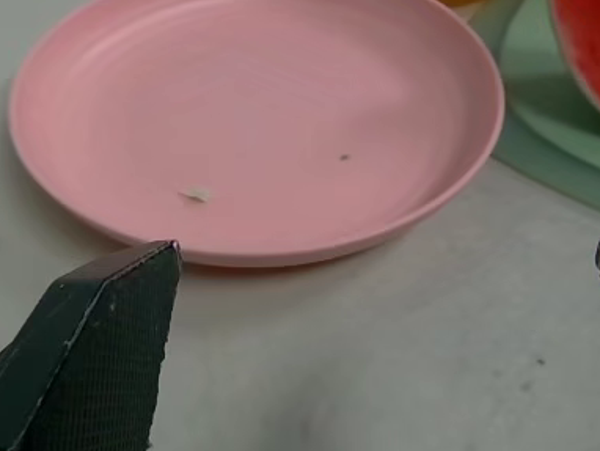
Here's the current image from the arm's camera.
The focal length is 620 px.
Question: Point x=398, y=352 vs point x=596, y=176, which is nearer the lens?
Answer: point x=398, y=352

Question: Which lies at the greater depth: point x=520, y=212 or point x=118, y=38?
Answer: point x=118, y=38

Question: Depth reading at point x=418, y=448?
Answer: about 16.8 cm

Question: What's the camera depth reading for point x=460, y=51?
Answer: about 26.0 cm

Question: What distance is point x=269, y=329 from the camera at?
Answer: about 19.2 cm

